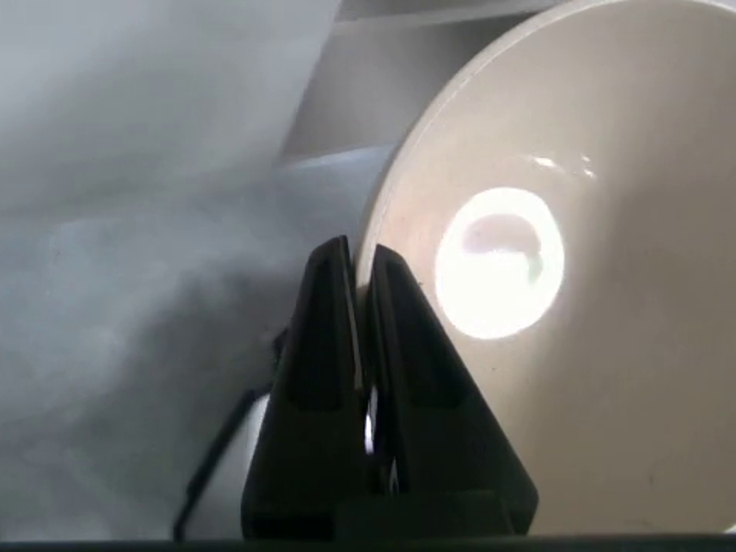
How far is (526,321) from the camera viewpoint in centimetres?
18.0

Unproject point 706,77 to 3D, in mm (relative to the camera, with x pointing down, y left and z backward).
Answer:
(-53, -89, -141)

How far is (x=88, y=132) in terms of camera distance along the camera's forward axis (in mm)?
338

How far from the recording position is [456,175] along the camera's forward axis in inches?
6.13

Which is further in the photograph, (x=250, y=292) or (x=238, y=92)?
(x=250, y=292)

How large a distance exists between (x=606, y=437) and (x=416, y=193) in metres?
0.096

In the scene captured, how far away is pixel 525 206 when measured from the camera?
0.567ft

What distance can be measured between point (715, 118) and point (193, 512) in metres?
0.490

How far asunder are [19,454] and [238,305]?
338 millimetres

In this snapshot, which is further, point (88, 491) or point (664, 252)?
point (88, 491)

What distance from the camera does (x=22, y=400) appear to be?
0.593 m

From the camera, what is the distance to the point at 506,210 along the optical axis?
172 mm

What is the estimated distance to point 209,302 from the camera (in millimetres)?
681

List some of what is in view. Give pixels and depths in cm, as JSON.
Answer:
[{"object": "cream bowl", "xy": [597, 276], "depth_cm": 17.8}]

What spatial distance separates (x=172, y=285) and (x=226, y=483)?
306 mm

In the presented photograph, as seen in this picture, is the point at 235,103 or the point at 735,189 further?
the point at 235,103

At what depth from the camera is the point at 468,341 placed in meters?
0.176

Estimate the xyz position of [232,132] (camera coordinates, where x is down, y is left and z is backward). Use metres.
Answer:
(-0.123, 0.117, -0.420)
